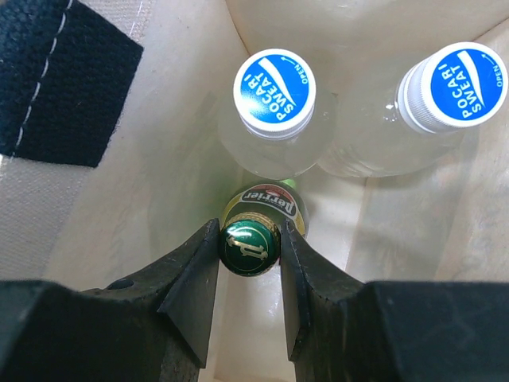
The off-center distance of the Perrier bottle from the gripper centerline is 0.3 cm to the right.
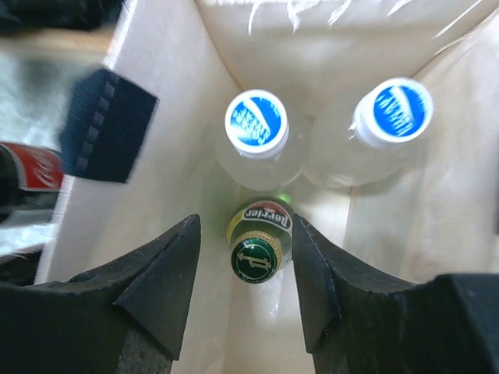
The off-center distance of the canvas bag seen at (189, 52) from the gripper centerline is 2.5 cm to the left.
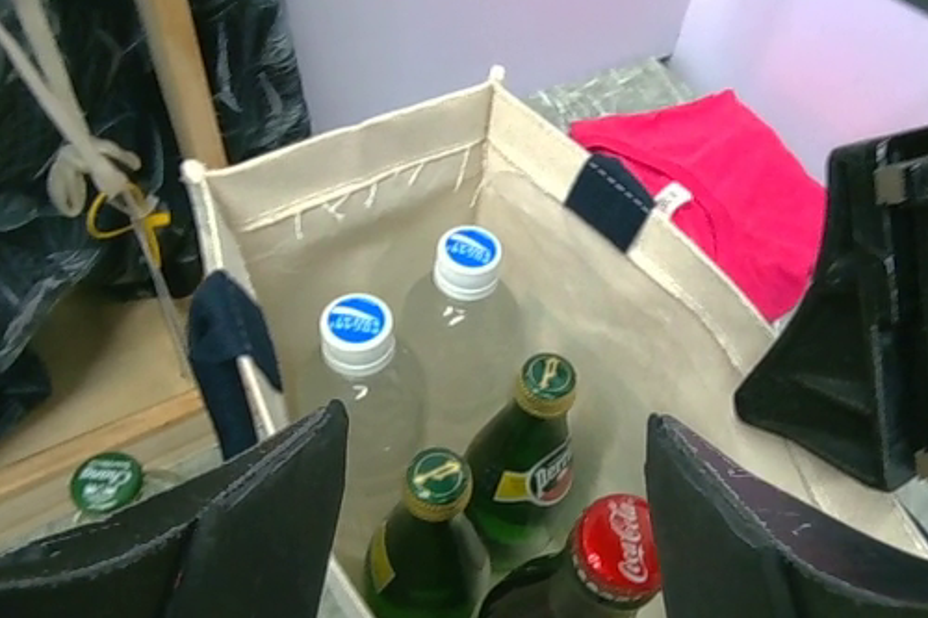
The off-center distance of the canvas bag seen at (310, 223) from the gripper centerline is 8.8 cm to the left.
